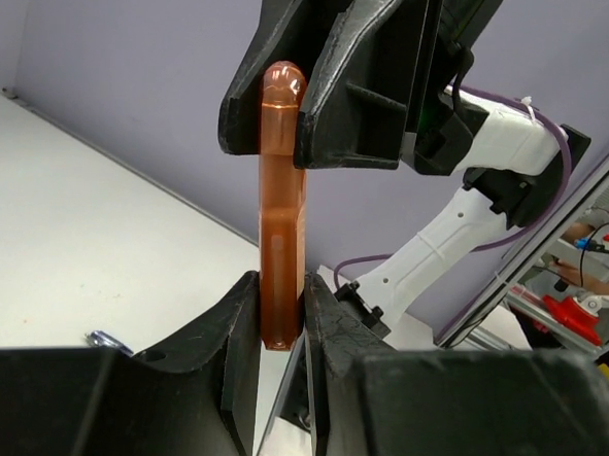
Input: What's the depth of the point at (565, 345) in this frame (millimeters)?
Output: Maybe 1276 millimeters.
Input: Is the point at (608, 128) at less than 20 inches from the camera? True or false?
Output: false
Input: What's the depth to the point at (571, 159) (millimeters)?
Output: 427 millimeters or so.
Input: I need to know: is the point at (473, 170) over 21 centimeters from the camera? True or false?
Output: true
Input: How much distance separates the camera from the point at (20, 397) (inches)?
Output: I'd say 1.2 inches.
